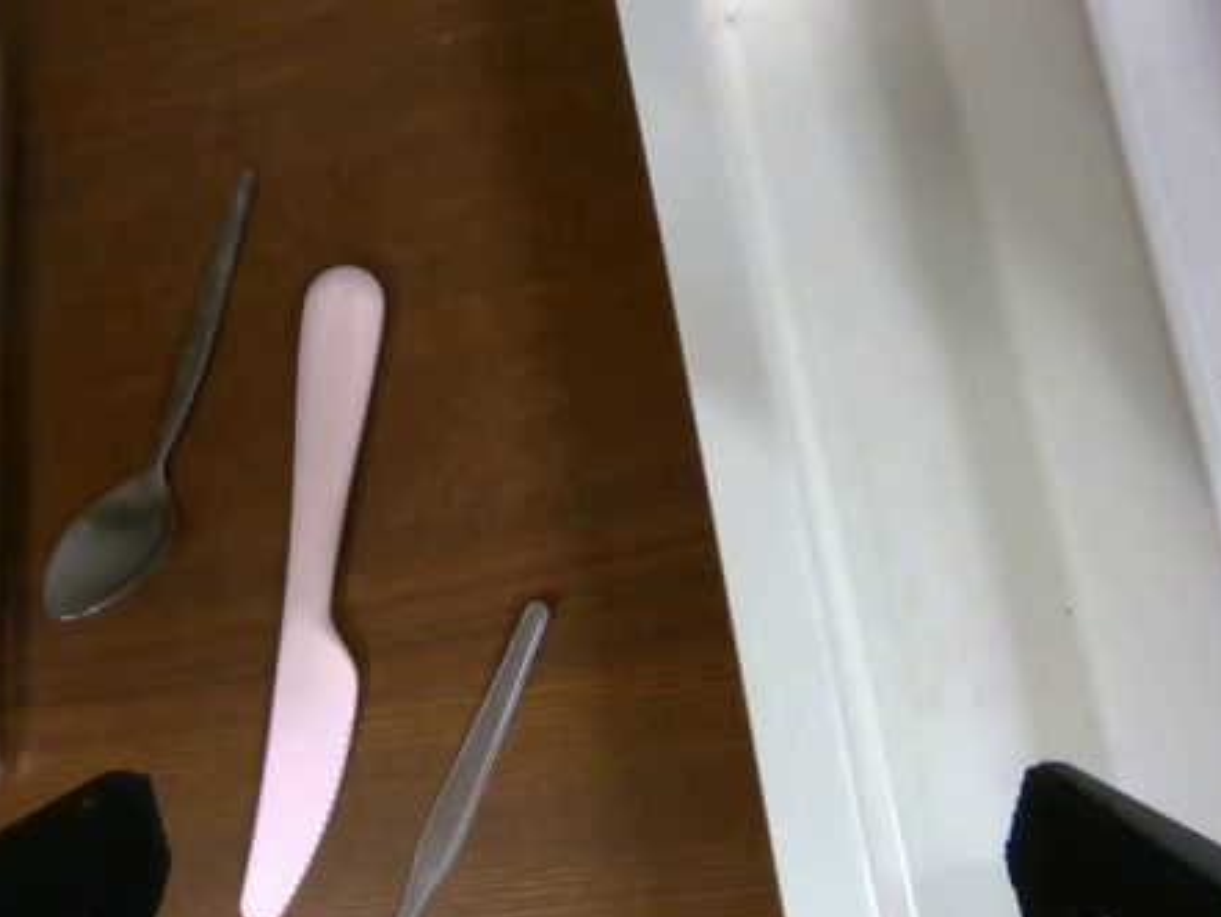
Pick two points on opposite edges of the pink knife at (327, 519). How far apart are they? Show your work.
Actual span ≈ 17.1 cm
Edge pixels: (287, 905), (353, 270)
Span in the image = √((353 − 287)² + (905 − 270)²) = 638 px
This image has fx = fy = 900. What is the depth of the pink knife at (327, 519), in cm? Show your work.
Depth = focal length × actual span ÷ span in the image = 900 × 17.1 ÷ 638 = 24.1 cm
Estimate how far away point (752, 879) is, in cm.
21.5
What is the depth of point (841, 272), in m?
0.226
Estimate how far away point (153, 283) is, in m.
0.262
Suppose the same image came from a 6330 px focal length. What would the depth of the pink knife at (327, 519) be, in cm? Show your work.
Depth = focal length × actual span ÷ span in the image = 6330 × 17.1 ÷ 638 = 169.7 cm
